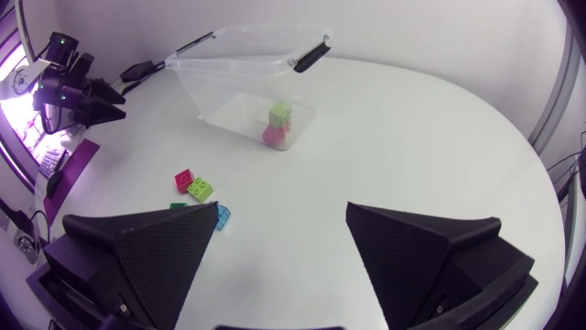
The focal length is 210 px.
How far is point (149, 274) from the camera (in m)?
0.046
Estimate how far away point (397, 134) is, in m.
0.367
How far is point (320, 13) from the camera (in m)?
0.537
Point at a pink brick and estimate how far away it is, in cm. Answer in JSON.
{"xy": [184, 178], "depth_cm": 33.8}
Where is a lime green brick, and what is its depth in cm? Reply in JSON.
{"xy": [279, 114], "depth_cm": 30.4}
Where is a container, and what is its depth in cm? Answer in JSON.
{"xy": [236, 67], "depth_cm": 24.3}
